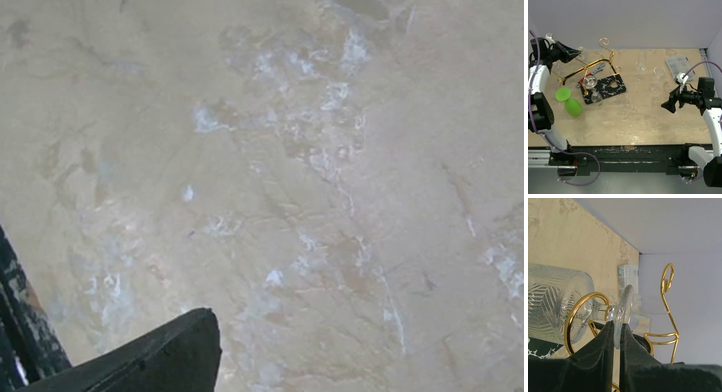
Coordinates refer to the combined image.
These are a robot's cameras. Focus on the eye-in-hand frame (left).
Q: Farther one, the surface at (510,234) or the surface at (176,251)?
A: The surface at (176,251)
Q: What is the Euclidean distance between the surface at (132,138) and the worktop at (361,222)?
A: About 15.9 centimetres
Q: Depth comparison between the surface at (317,16) and the worktop at (361,222): which is farther?
A: The surface at (317,16)
Q: Tell me the distance between the surface at (298,0) and the surface at (510,234).
A: About 20.2 centimetres
